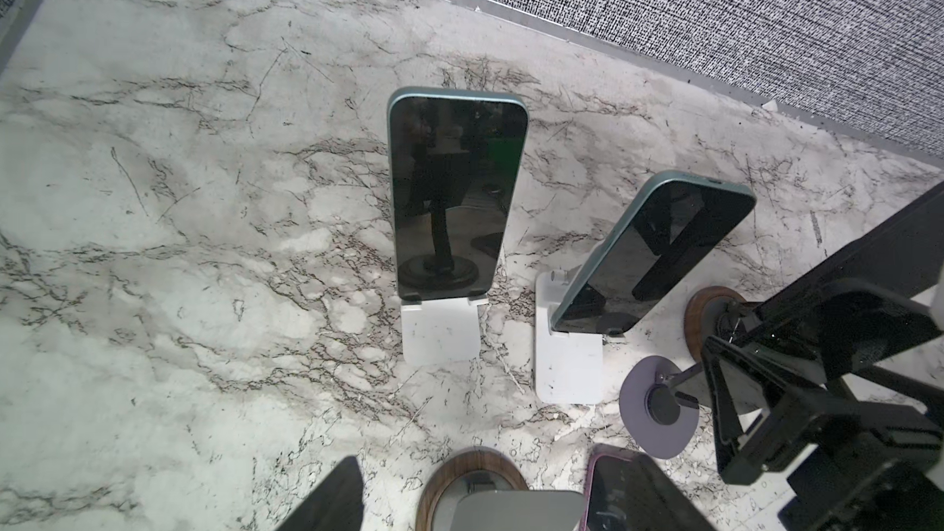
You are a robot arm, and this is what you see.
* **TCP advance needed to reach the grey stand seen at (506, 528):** 2.0 inches.
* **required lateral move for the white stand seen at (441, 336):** Left.
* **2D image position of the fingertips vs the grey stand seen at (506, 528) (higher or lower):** Higher.
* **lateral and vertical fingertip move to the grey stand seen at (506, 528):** 0.3 inches to the right, 4.4 inches down.
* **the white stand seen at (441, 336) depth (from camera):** 12.1 inches.
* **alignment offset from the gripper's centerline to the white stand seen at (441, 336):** 1.6 inches to the left, 3.9 inches down.
